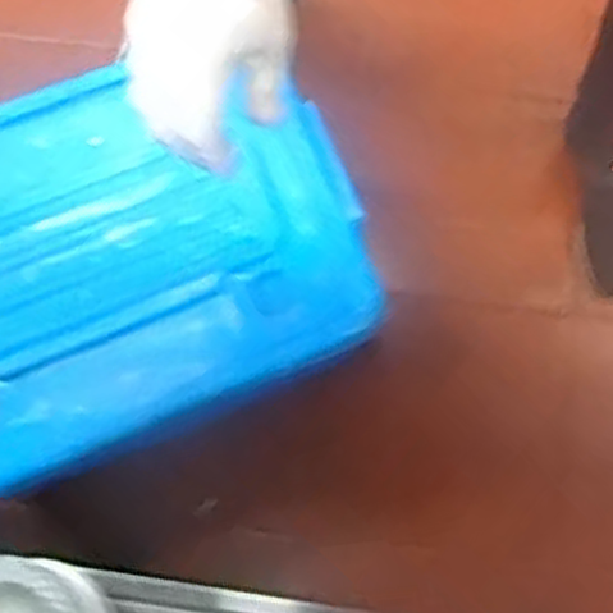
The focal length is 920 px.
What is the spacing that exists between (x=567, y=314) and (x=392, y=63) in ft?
1.36

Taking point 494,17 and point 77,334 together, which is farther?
point 494,17

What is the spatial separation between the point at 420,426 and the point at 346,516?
139mm

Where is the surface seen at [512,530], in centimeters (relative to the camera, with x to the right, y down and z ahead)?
(24.9, 26.8, 111.8)

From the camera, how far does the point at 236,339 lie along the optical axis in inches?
34.23

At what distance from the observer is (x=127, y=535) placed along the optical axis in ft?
3.60

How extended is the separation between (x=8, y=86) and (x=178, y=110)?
818 millimetres

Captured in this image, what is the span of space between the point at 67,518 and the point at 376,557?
0.35m

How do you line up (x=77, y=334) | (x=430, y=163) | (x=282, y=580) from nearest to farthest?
(x=77, y=334) → (x=282, y=580) → (x=430, y=163)

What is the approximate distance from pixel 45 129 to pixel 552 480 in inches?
27.97

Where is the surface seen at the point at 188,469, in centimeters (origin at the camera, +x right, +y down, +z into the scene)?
(-13.4, 18.8, 113.8)

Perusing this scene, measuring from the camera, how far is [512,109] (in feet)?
3.98

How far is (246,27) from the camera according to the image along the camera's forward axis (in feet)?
1.76

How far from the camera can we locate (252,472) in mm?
1137

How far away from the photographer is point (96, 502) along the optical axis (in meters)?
1.11

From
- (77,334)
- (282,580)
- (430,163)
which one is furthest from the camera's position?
(430,163)

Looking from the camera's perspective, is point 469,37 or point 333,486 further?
point 469,37

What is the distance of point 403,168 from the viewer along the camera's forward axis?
1.20m

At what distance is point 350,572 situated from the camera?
3.509ft

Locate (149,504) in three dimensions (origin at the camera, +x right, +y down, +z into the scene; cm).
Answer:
(-17.5, 22.4, 111.7)

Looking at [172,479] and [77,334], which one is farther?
[172,479]

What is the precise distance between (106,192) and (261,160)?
0.15m

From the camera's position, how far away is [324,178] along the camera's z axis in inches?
35.17
